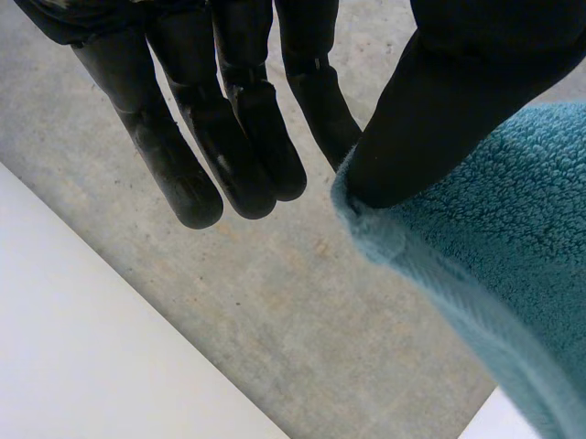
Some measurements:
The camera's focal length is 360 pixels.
The estimated depth of the point at 128,294 from the camera is 714mm.
In camera coordinates, the point at 62,272 has a depth of 624mm.
The photo places the point at 226,392 at a depth of 650mm.
The distance between the lens and the point at 113,281 is 721mm.
Of the point at 86,339 and the point at 177,361, the lower depth value goes to the point at 86,339.
The point at 137,369 sits 538mm from the camera.
The point at 128,294 and the point at 113,281 are 42mm apart.
